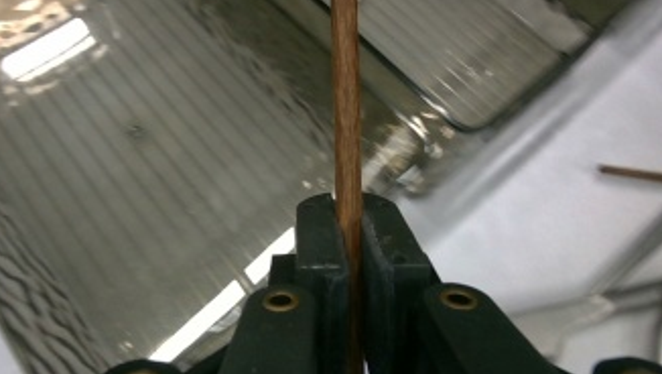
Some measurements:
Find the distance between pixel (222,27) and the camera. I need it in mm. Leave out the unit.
275

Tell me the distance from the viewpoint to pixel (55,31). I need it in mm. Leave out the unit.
265

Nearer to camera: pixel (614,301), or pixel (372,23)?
pixel (614,301)

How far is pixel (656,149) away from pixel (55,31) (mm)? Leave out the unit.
372

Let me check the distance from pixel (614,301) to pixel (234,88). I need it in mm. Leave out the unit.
230

